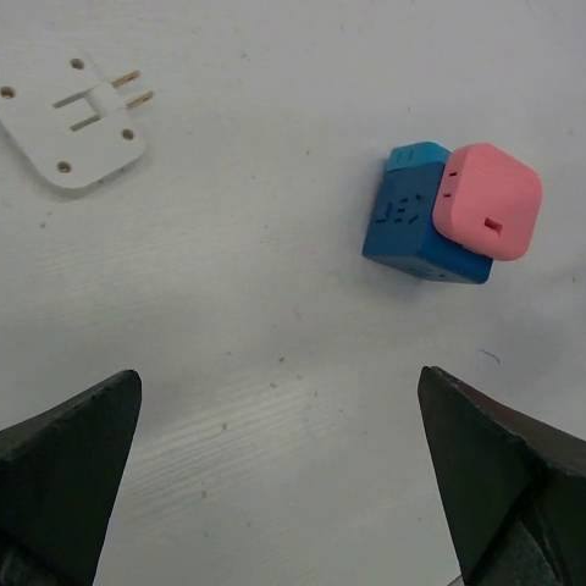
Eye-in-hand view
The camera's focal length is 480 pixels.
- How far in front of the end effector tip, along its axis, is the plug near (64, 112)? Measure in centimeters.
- 13.6 cm from the fingertips.
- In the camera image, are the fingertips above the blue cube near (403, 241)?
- No.
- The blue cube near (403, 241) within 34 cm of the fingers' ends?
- yes
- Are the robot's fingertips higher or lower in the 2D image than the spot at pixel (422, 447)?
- The robot's fingertips are higher in the 2D image.
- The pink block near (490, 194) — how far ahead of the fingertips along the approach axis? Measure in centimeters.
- It's 13.9 cm.
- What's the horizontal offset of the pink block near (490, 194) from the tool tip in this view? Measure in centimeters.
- Maybe 11.2 cm right.
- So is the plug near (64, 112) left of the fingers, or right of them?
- Left!
